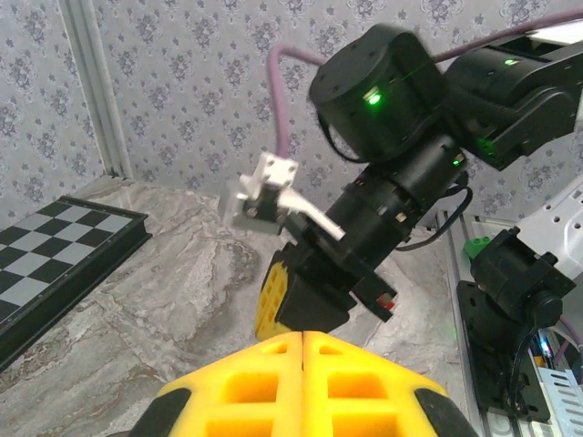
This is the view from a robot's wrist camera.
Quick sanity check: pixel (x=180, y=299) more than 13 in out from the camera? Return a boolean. true
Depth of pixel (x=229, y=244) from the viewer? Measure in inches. 23.6 in
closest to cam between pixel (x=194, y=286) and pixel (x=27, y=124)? pixel (x=194, y=286)
